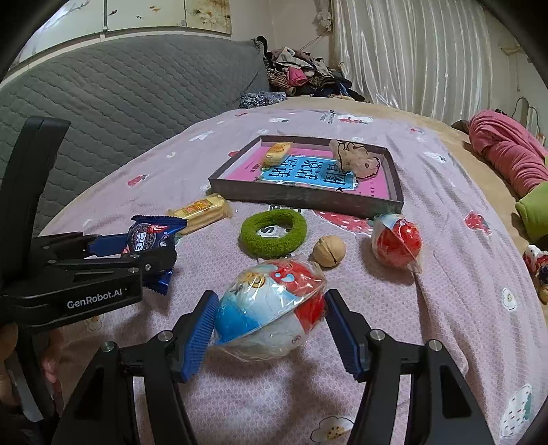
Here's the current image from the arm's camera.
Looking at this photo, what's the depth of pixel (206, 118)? 0.914 metres
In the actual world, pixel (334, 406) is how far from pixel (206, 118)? 1.157 metres
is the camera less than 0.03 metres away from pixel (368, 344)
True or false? false
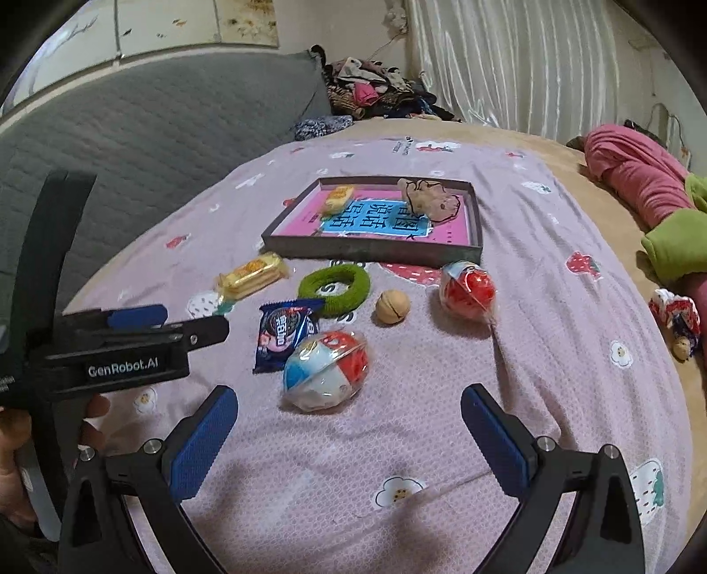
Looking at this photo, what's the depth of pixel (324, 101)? 1.381 metres
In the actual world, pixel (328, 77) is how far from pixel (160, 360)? 2.084 metres
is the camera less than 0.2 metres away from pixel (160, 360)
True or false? true
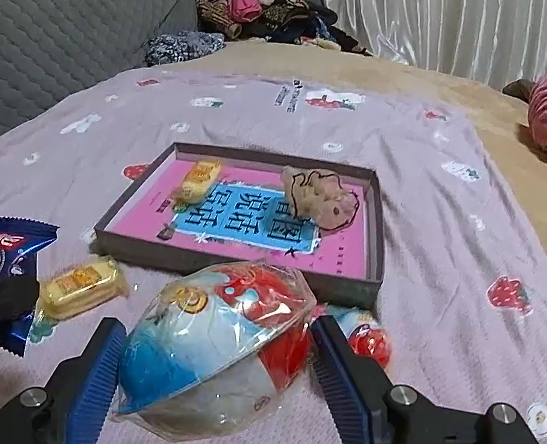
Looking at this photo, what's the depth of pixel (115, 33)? 1.037 metres
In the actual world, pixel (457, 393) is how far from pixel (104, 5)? 1.304 metres
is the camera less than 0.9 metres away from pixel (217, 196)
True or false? true
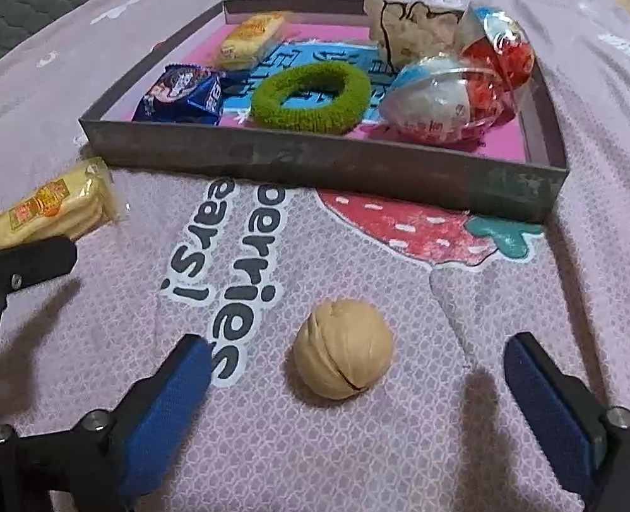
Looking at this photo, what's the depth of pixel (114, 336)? 0.150 metres
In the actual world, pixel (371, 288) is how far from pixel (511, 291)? 0.061 metres
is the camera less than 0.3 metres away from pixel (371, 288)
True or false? true
